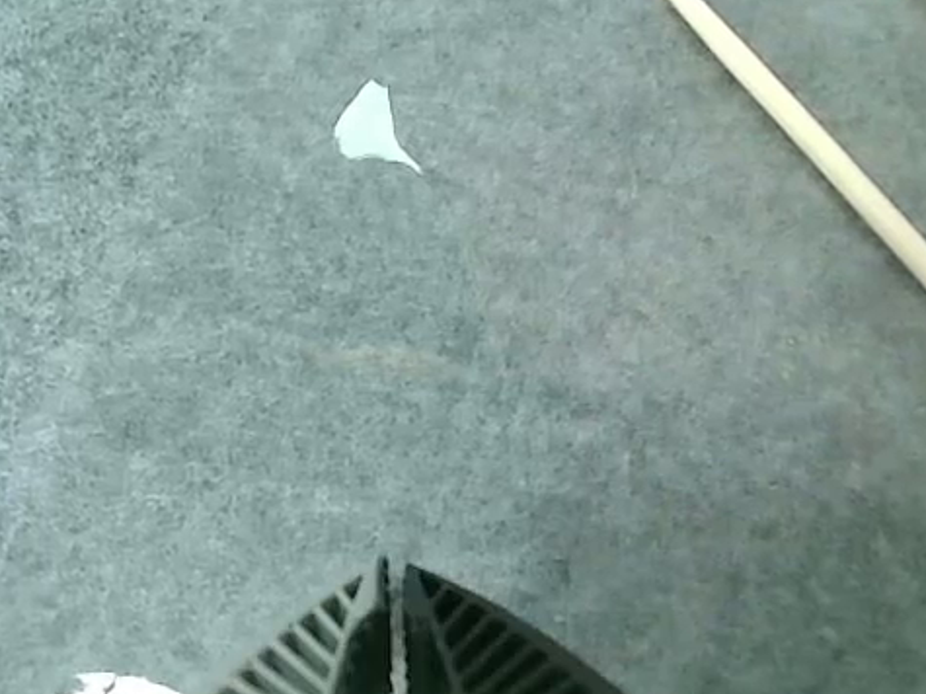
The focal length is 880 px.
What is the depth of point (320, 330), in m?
0.195
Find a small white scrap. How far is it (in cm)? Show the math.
Pixel: (371, 125)
Edges: (340, 150), (394, 127)
Size in the image = sqrt((394 - 340)**2 + (150 - 127)**2) = 59 px
Real size ~ 1.3 cm
Depth = focal length * real size / size in the image = 880 * 1.3 / 59 = 19.4 cm
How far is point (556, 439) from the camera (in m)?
0.187
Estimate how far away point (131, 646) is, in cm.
18.5
